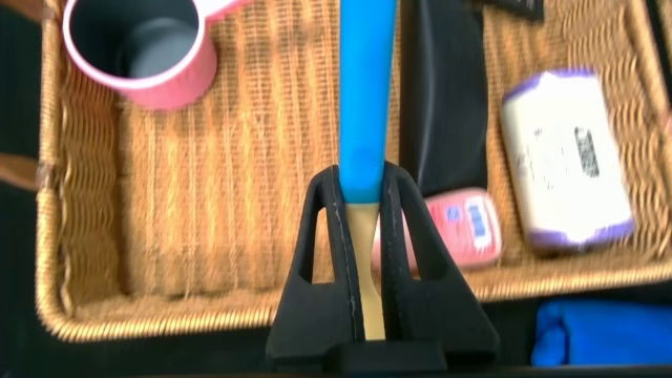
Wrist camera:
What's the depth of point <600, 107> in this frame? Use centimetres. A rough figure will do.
22 centimetres.
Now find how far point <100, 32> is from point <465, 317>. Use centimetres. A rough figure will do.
30 centimetres.
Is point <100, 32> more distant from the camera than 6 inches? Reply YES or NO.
YES.
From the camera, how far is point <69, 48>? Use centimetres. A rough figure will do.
21 centimetres.
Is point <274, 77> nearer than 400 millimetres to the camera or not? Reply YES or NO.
YES.
